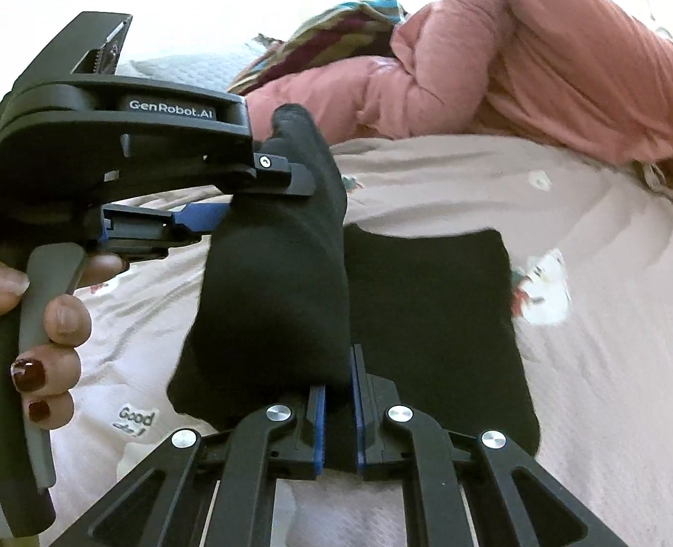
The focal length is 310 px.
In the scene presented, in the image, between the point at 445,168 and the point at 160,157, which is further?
the point at 445,168

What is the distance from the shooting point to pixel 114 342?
0.28m

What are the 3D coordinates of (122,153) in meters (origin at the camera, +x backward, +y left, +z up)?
(-0.068, 0.063, 0.036)

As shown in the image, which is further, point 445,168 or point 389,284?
point 445,168

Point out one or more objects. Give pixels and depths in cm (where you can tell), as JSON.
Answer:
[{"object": "striped cloth", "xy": [341, 21], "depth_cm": 46.6}, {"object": "pale printed bedsheet", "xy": [613, 349]}, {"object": "small black garment", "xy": [430, 325], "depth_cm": 20.1}]

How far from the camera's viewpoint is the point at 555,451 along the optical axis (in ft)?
0.36

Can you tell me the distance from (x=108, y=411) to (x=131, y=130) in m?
0.25

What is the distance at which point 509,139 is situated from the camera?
40.4cm

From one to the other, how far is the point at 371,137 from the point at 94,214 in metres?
0.49

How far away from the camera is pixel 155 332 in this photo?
28.5cm

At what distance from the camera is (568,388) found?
14.0cm

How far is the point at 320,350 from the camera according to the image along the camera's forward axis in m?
0.10

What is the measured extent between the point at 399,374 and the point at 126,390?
23.8 cm

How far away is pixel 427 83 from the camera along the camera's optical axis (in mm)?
400

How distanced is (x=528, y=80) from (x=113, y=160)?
56.2 centimetres

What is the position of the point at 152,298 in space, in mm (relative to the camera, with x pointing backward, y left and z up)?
(-340, 237, -31)

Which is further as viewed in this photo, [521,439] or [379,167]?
[379,167]

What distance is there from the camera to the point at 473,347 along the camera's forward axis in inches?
6.97
